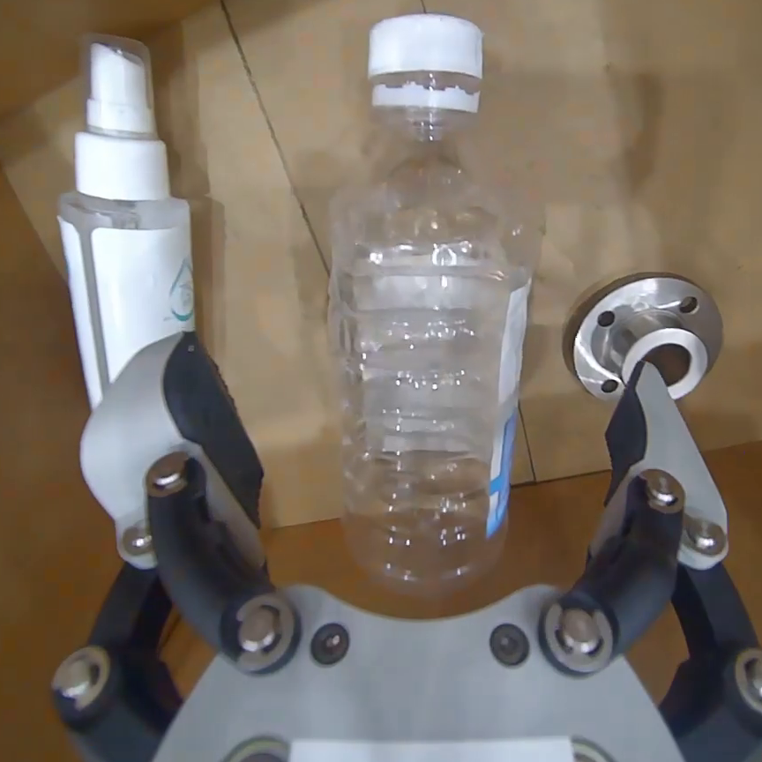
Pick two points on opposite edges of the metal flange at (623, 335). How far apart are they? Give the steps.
Real span ~ 6.1 cm
Edges: (564, 334), (721, 338)
Span in pixels = sqrt((721 - 564)**2 + (338 - 334)**2) = 157 px
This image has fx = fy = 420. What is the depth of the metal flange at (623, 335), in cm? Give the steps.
Distance from the camera = focal length * real span / span in pixels = 420 * 6.1 / 157 = 16.3 cm
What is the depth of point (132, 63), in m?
0.120
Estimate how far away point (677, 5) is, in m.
0.123
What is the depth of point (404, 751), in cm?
4.7
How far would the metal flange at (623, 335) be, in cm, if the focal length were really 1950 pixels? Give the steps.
Distance from the camera = focal length * real span / span in pixels = 1950 * 6.1 / 157 = 75.8 cm
